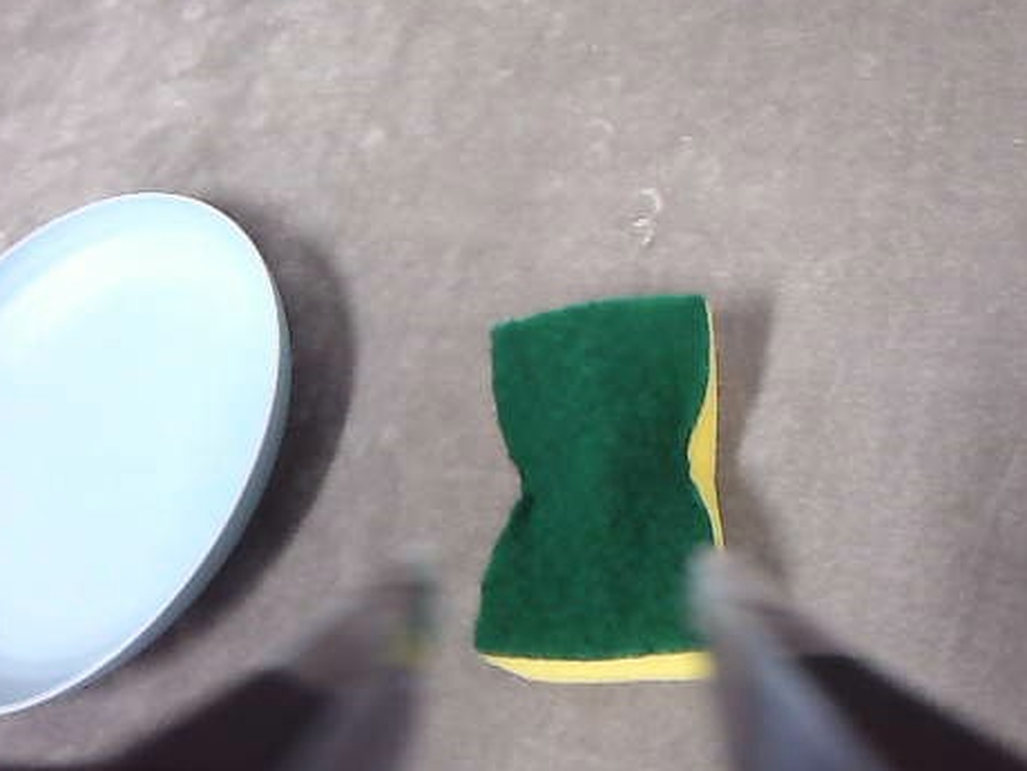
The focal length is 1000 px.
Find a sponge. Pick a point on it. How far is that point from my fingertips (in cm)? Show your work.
Where the fingertips would meet: at (566, 576), depth ≈ 13.4 cm
Sponge: at (606, 385), depth ≈ 27.9 cm
Forward = object depth − fingertip depth = 27.9 − 13.4 = 14.5 cm
Right of the fingertips ≈ 1.1 cm
Down from the fingertips ≈ -2.5 cm
Straight-line distance = √(forward² + right² + down²) = √(14.5² + 1.1² + (-2.5)²) = 14.8 cm
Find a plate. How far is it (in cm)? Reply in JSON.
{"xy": [70, 450], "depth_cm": 38.8}
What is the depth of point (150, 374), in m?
0.39
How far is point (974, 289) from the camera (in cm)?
28.5
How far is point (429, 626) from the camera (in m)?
0.31
